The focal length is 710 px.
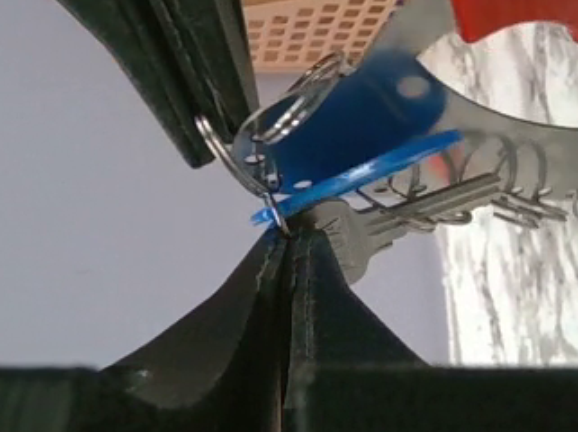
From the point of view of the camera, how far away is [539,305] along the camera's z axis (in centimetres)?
48.2

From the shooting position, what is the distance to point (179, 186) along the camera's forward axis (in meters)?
0.667

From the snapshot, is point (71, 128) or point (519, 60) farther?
point (71, 128)

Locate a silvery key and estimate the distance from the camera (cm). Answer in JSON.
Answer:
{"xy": [420, 207], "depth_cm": 14.9}

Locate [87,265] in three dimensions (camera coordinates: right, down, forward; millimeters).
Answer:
(-177, 43, 637)

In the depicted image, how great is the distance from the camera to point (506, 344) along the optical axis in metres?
0.536

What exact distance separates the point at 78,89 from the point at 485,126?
1.952 ft

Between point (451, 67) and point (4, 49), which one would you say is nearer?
point (451, 67)

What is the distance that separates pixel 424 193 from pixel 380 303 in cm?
53.0

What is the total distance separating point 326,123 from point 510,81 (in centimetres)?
41.0

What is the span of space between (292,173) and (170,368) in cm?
6.5

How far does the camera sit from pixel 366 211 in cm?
14.7

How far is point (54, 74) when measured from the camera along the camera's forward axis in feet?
2.217

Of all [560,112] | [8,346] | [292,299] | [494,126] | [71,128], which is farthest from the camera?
[71,128]

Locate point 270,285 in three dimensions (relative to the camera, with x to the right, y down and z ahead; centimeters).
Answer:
(-0.3, 1.1, 11.0)

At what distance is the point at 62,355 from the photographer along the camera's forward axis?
616mm

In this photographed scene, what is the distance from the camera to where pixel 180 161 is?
0.672 meters

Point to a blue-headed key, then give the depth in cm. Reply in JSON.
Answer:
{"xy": [348, 123], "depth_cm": 13.5}

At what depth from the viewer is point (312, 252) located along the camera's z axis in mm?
126
